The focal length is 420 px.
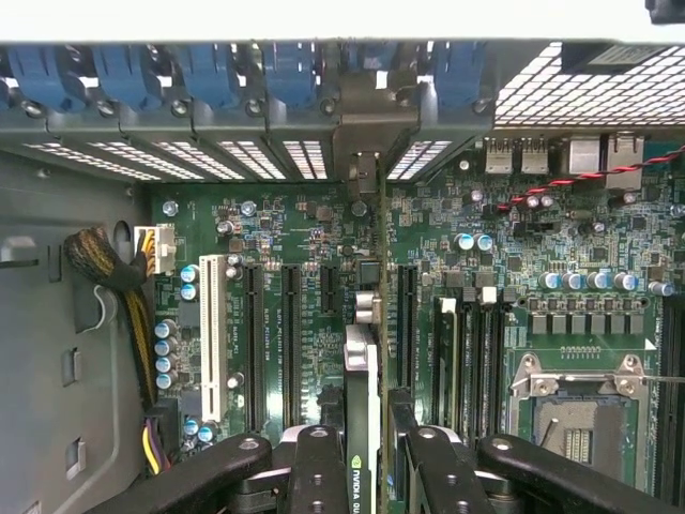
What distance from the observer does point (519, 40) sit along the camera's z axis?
74 millimetres

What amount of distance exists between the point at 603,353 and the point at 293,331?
0.553ft

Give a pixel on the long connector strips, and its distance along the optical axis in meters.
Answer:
[291, 343], 0.226 meters

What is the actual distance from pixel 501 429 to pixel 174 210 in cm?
21.3

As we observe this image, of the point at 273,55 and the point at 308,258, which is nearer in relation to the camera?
the point at 273,55

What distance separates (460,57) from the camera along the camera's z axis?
99 millimetres

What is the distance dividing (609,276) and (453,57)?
18.1 centimetres

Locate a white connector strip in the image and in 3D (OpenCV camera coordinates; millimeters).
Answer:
[212, 337], at (-66, 39, 217)

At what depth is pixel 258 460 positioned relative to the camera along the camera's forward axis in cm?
9.9

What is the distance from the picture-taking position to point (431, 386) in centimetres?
22.8

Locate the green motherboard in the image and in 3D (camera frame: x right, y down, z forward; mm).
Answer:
[514,246], at (93, -8, 225)

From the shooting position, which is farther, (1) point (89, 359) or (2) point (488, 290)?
(2) point (488, 290)

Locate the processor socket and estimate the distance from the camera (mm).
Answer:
[583, 411], 228 mm

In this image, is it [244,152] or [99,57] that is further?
[244,152]

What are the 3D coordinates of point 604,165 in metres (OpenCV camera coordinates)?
(0.123, -0.045, 0.195)

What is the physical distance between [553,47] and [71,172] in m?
0.176

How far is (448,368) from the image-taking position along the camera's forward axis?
22.5 centimetres

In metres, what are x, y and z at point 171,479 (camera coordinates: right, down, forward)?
(-0.036, 0.047, 0.089)

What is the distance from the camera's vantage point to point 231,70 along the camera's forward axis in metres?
0.105

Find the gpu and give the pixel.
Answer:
(363, 429)

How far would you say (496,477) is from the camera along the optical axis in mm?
98

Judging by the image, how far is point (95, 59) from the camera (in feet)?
0.327
